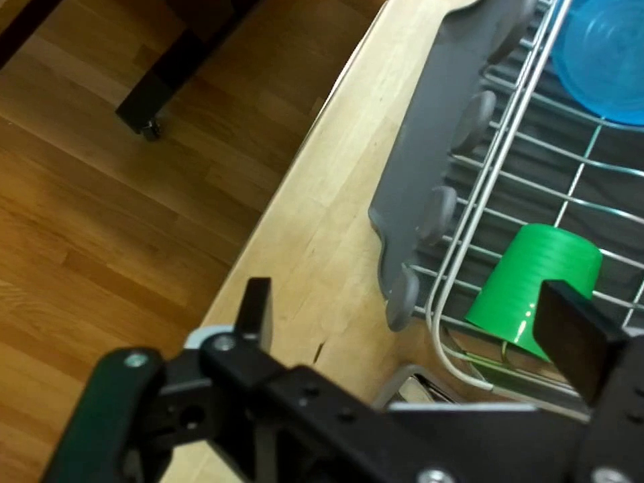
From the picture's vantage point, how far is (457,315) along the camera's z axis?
16.30 inches

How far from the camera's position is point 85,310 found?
1389mm

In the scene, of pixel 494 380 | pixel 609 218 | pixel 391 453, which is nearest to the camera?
pixel 391 453

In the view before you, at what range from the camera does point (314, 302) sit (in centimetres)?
44.7

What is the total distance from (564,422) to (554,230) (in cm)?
28.4

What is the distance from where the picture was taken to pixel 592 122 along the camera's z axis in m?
0.395

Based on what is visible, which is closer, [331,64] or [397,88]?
[397,88]

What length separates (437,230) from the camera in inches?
11.61

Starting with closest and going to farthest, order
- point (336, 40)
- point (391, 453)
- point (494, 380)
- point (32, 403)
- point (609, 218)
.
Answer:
point (391, 453) → point (494, 380) → point (609, 218) → point (336, 40) → point (32, 403)

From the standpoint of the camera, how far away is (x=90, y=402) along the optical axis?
93 millimetres

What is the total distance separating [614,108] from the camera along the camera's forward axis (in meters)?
0.350

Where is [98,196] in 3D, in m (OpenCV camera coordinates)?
(-0.608, -0.122, 1.324)

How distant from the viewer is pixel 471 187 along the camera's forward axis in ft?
1.325

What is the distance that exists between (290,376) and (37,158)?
1.441 metres

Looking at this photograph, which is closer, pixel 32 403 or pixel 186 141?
pixel 186 141

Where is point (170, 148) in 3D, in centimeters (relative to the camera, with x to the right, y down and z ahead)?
(-40.5, -24.9, 130.5)

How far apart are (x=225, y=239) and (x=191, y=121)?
12.91 inches

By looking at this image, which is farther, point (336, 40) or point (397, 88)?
point (336, 40)

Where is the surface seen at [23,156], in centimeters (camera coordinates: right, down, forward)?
(-79.9, -22.7, 129.5)

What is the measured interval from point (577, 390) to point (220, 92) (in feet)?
4.162

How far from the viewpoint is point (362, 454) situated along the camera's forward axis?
74mm

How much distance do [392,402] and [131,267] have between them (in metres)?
1.107

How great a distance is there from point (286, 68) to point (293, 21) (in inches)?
4.49
